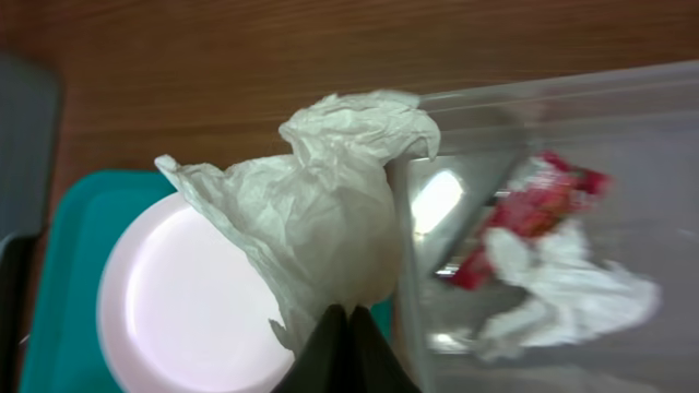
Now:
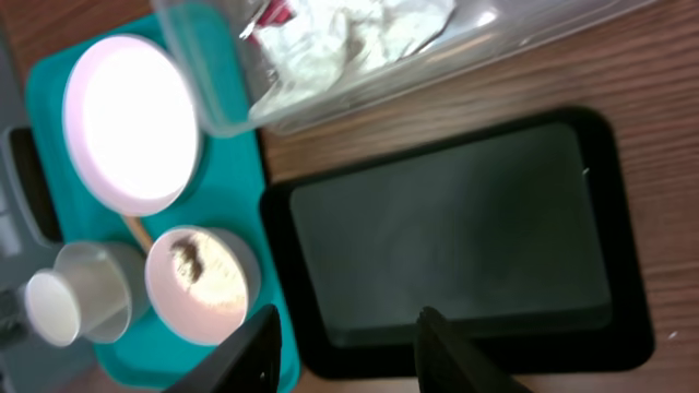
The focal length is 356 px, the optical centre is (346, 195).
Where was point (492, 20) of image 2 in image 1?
out of view
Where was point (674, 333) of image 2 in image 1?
out of view
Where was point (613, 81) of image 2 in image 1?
out of view
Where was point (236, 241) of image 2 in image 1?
out of view
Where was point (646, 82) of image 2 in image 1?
out of view
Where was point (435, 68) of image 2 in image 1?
[636, 355]
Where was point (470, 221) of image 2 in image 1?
out of view
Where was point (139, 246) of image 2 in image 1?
out of view
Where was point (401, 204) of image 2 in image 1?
out of view
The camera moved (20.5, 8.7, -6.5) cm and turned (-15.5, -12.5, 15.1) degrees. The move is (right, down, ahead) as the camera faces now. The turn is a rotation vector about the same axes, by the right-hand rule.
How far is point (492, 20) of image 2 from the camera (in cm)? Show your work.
Match in image 1: out of view, so can't triangulate
Depth by eye ~ 26.1 cm
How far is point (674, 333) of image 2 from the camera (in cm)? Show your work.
Match in image 1: out of view, so can't triangulate
Depth by eye ~ 26.2 cm
